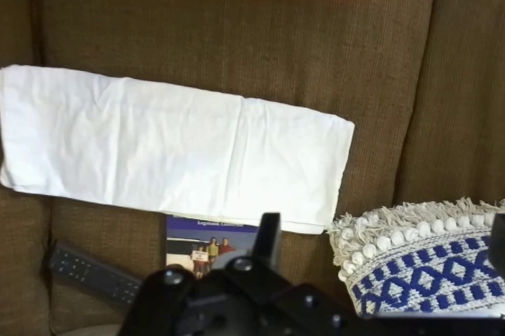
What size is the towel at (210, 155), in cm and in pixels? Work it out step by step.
Actual size ≈ 46.9 cm
Endpoints: (0, 123), (342, 175)
Apparent size = √((342 − 0)² + (175 − 123)²) = 346 px
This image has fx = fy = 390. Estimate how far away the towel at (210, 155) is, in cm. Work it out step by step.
Distance = focal length × actual size / apparent size = 390 × 46.9 / 346 = 52.9 cm
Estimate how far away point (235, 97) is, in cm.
54.1
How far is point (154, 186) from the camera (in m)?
0.551
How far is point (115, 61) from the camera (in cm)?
52.8
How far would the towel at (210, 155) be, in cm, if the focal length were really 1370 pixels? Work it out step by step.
Distance = focal length × actual size / apparent size = 1370 × 46.9 / 346 = 185.7 cm
